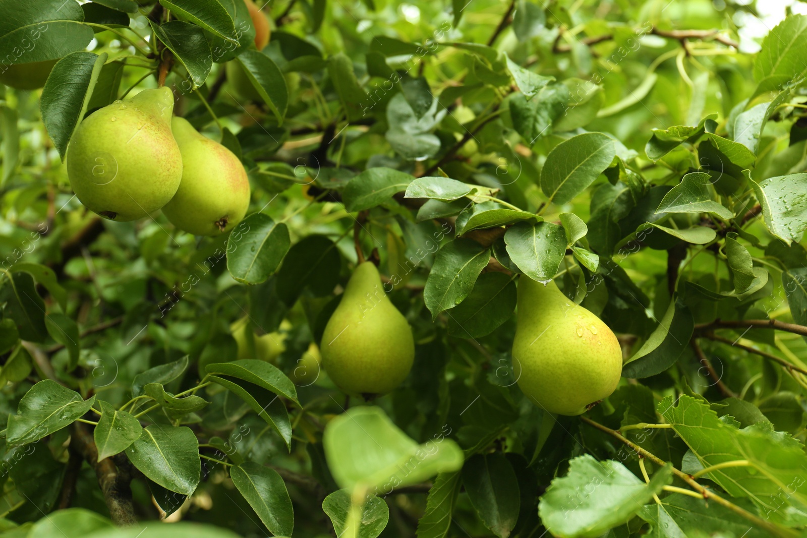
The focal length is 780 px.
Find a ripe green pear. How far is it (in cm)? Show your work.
Pixel: (563, 352)
Edges: (522, 276), (590, 405)
Span in the image = sqrt((590 - 522)^2 + (405 - 276)^2) = 146 px
True span ≈ 9.7 cm
Depth = focal length * true span / span in the image = 780 * 9.7 / 146 = 51.8 cm
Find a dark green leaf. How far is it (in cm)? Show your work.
Pixel: (69, 95)
Edges: (53, 142), (84, 52)
Span in the image = sqrt((84 - 53)^2 + (142 - 52)^2) = 95 px
True span ≈ 6.4 cm
Depth = focal length * true span / span in the image = 780 * 6.4 / 95 = 52.5 cm
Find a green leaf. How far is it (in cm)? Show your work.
Pixel: (382, 452)
Edges: (322, 440), (461, 466)
Span in the image = sqrt((461 - 322)^2 + (466 - 440)^2) = 141 px
True span ≈ 5.7 cm
Depth = focal length * true span / span in the image = 780 * 5.7 / 141 = 31.5 cm
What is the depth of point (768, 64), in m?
0.637
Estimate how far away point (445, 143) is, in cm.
74.8
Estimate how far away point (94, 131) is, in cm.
49.7
